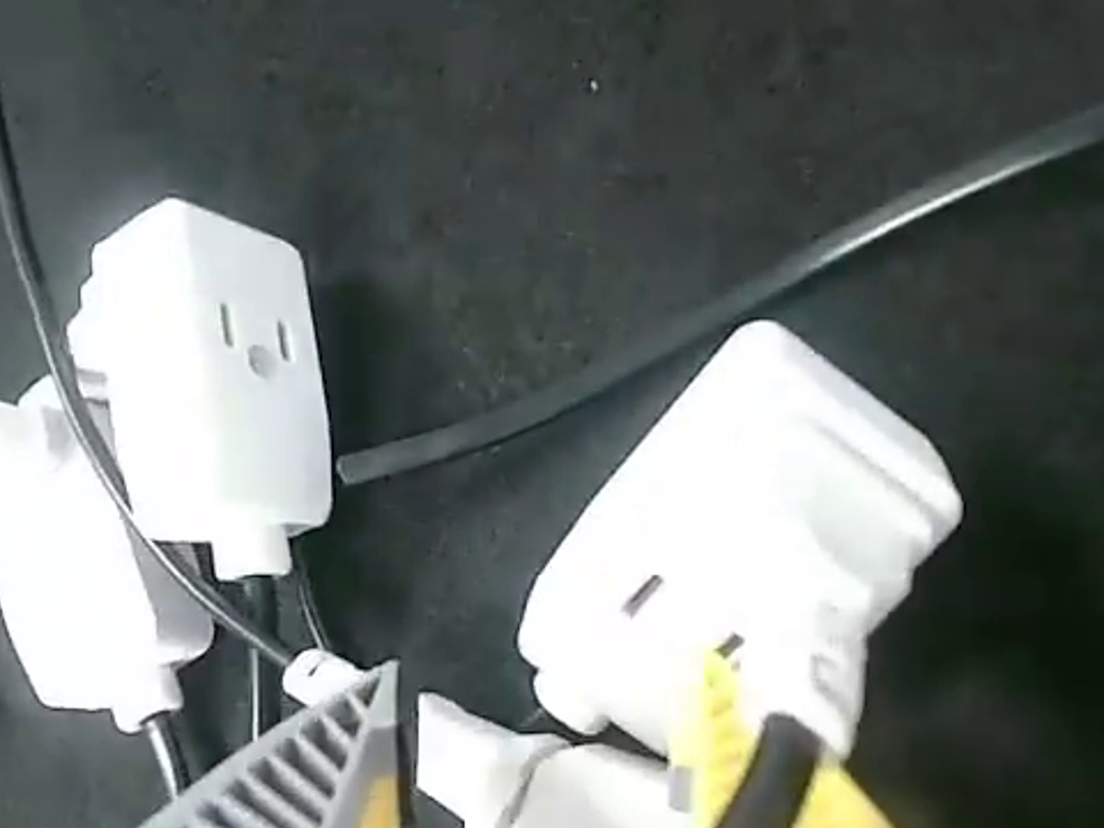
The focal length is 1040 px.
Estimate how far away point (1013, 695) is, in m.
0.130
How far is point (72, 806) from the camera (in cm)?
19.2
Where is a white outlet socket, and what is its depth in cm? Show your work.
Position in the image: (737, 550)
Edge pixels: (640, 738), (880, 401)
Size in pixels = √((880 − 640)² + (738 − 401)²) = 414 px
Actual size ≈ 4.9 cm
Distance = focal length × actual size ÷ size in pixels = 1040 × 4.9 ÷ 414 = 12.3 cm
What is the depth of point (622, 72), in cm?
17.0
